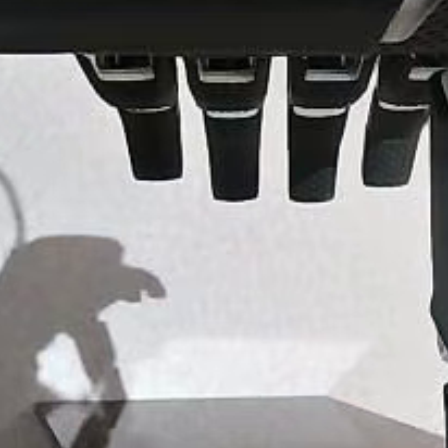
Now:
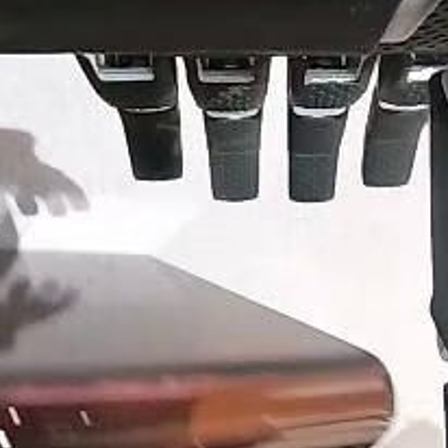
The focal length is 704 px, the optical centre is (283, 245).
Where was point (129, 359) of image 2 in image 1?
out of view
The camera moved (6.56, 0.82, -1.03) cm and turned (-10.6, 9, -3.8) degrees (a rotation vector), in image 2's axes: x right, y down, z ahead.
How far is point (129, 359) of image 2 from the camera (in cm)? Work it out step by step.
Match in image 1: out of view, so can't triangulate
Depth ≈ 32.1 cm
